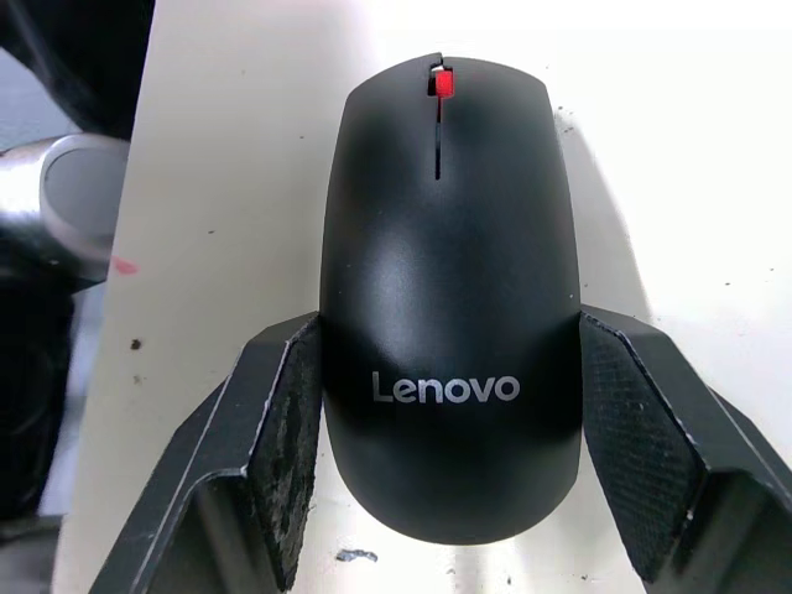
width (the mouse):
0.050 meters
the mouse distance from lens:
0.086 meters
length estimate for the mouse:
0.102 meters
